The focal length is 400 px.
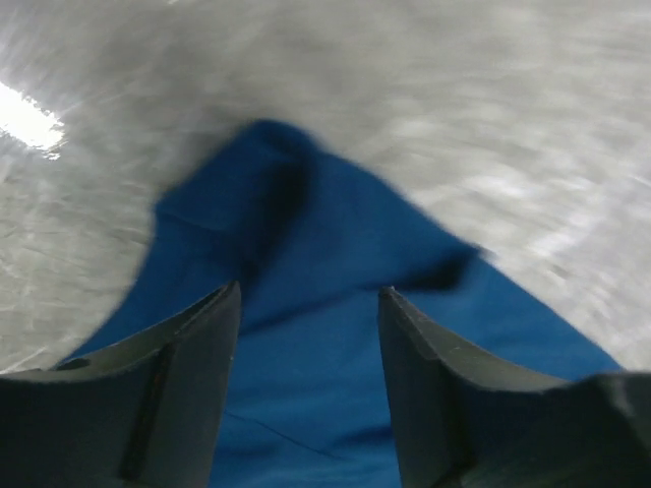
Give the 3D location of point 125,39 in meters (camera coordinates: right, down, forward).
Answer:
(-0.070, -0.074, 0.140)

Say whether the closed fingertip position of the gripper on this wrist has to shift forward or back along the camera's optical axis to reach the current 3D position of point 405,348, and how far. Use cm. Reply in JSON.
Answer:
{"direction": "back", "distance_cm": 4.8}

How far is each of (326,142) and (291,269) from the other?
0.221 ft

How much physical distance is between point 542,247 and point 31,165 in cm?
32.7

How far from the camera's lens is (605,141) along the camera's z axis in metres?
0.28

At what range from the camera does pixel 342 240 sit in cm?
21.5

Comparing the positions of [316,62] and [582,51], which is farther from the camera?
[582,51]

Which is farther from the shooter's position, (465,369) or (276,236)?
(276,236)

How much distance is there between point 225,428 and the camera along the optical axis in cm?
25.3

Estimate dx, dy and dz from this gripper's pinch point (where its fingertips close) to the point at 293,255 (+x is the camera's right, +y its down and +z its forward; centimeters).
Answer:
(-1.0, -1.3, 5.7)

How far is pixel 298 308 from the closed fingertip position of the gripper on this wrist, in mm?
78

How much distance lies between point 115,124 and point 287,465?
0.25 meters

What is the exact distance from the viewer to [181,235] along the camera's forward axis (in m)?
0.18

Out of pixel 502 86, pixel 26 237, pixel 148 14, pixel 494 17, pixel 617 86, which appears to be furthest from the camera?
pixel 617 86

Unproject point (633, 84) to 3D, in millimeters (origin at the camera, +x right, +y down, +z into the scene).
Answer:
(202, -106, 257)

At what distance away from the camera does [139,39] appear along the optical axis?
14.1cm

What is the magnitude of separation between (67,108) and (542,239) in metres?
0.31

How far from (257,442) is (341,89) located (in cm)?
22.9

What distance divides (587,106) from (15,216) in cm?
31.4

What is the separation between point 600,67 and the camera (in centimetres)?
23.8

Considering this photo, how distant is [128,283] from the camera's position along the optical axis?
0.19 meters

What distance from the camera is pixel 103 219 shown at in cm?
16.8

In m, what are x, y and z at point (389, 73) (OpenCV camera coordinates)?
(0.031, -0.081, 0.186)

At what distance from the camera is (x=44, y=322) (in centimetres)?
18.0

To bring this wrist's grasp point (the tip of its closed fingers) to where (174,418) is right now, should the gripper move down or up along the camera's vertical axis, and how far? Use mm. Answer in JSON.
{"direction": "down", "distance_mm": 20}

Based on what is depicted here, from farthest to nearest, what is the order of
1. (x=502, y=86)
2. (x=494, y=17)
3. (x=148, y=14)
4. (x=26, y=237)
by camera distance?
1. (x=502, y=86)
2. (x=494, y=17)
3. (x=26, y=237)
4. (x=148, y=14)
